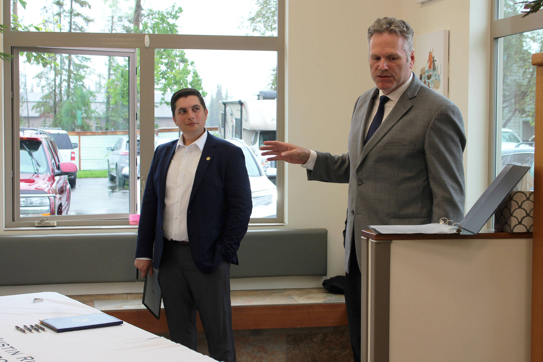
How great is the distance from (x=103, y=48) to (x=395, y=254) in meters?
3.21

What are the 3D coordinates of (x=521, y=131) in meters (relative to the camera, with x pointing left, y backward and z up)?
(-1.61, -2.97, 0.32)

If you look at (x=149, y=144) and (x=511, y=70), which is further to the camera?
(x=149, y=144)

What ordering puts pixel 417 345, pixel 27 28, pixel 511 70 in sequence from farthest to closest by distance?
1. pixel 27 28
2. pixel 511 70
3. pixel 417 345

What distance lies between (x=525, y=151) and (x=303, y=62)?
1.76 meters

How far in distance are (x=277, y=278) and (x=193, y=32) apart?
6.96 ft

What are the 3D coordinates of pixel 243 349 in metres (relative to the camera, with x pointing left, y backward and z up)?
(0.19, -3.17, -1.16)

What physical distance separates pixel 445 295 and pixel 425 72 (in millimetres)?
2566

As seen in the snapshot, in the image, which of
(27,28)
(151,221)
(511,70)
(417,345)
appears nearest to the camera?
(417,345)

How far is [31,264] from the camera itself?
11.0ft

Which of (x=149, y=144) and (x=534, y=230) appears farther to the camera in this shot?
(x=149, y=144)

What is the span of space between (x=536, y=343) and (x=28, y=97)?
3.72 metres

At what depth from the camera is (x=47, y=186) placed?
3676 millimetres

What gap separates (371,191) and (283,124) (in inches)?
91.0

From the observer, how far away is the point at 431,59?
3.37 m

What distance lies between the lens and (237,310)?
10.2ft

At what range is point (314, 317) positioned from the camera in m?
3.17

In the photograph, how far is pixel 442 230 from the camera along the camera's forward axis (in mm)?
1238

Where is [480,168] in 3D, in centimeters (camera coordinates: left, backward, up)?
(-143, -316, 9)

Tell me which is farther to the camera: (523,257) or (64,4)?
(64,4)

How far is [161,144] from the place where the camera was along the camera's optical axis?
8.45 feet

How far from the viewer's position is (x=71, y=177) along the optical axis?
3740mm

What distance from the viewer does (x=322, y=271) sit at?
3.72 m
